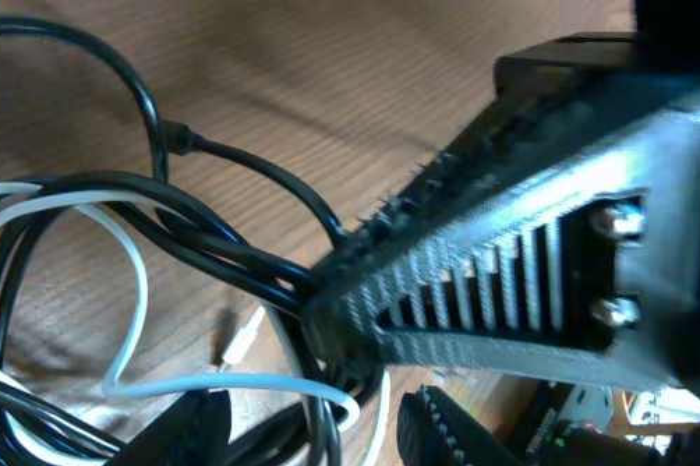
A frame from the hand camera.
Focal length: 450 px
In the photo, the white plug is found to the left of the gripper.
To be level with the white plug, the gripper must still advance ten centimetres.
